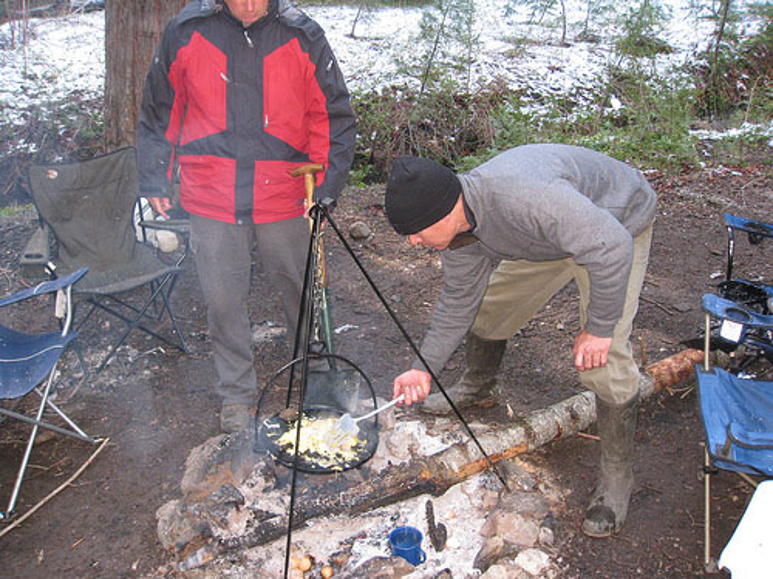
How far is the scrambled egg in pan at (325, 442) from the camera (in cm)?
258.8
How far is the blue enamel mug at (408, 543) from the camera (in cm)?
241.0
